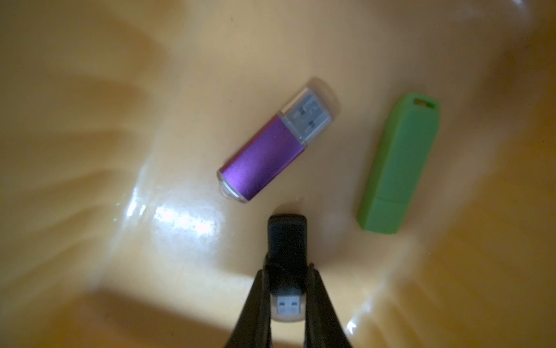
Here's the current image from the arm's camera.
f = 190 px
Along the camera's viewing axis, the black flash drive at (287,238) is 0.080 metres out.
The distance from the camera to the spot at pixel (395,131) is 0.077 metres.
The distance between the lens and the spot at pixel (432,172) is 0.093 metres.
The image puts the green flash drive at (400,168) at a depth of 0.081 metres.
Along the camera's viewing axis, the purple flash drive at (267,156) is 0.076 metres out.
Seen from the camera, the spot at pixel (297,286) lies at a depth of 0.083 metres.
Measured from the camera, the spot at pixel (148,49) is 0.062 metres away.
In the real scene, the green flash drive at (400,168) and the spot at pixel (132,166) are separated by 0.107 metres, point to point.
